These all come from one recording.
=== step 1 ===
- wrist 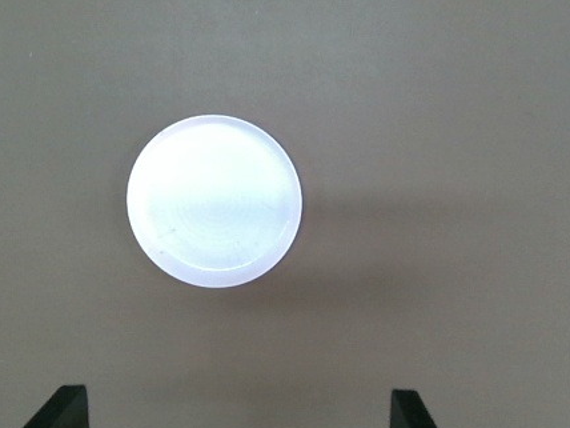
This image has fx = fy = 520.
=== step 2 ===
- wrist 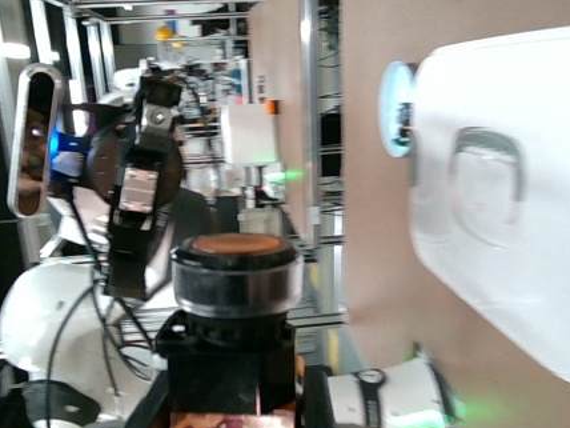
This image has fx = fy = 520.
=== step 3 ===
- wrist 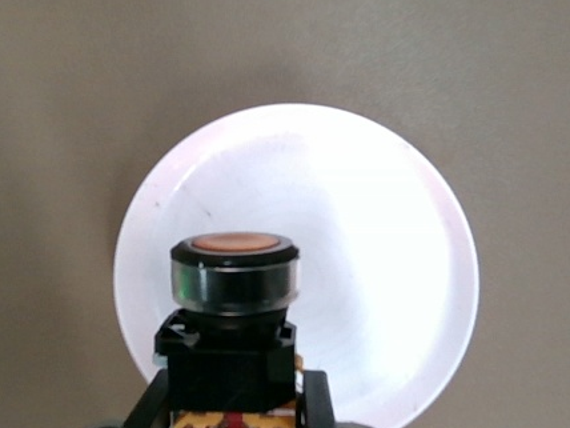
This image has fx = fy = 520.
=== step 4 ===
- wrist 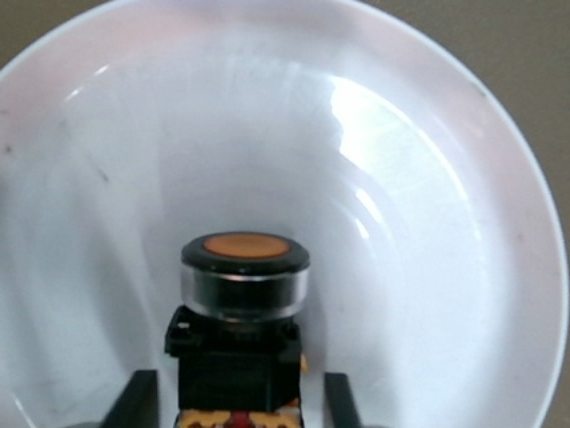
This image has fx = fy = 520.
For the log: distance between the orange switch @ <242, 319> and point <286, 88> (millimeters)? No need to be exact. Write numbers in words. sixty-three millimetres
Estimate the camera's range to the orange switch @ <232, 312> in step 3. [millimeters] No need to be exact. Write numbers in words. one hundred thirty-seven millimetres
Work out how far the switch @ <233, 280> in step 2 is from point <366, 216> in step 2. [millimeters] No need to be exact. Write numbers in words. one thousand two hundred forty-eight millimetres
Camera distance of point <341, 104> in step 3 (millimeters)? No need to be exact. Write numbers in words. two hundred sixty-three millimetres
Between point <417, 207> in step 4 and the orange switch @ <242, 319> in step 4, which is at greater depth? point <417, 207> in step 4
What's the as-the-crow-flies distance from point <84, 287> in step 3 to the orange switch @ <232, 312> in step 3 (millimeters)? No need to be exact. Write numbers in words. one hundred seventy-two millimetres
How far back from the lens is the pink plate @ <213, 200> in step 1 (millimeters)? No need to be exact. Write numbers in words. five hundred fifty-two millimetres
